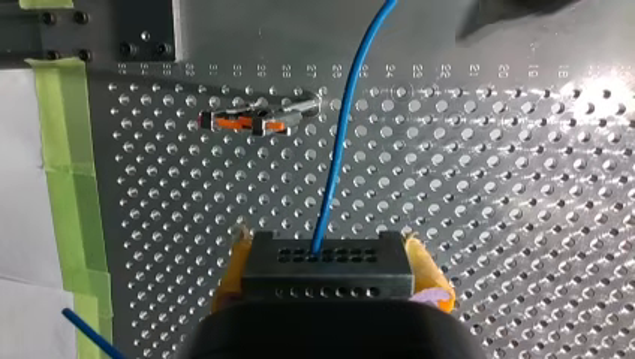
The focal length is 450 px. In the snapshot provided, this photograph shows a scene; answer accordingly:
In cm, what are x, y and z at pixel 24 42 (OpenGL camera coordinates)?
(-25.3, 12.9, -38.7)

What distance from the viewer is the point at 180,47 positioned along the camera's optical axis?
1.181 ft

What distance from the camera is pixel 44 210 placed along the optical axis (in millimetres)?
420

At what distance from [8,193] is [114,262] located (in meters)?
0.120

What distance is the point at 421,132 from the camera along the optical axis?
1.127 ft

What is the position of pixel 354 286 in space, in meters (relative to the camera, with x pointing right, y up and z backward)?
(0.008, -0.022, -0.106)

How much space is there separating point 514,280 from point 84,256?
0.380m

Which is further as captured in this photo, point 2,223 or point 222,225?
point 2,223

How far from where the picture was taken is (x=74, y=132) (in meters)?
0.395

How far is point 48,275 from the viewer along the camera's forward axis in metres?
0.438

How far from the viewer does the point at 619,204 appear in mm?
332

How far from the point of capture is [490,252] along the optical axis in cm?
35.6

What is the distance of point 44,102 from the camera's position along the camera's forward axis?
39.4 centimetres

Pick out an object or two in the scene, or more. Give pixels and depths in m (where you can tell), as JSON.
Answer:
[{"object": "black connector", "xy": [327, 275], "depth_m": 0.106}, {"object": "blue cable", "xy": [342, 135]}, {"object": "small metal fitting", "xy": [256, 121], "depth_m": 0.197}]

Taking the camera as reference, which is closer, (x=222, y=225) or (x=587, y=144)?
(x=587, y=144)

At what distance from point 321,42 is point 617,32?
20.4cm

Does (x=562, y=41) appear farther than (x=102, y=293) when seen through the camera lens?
No

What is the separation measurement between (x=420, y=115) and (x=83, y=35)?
281 millimetres
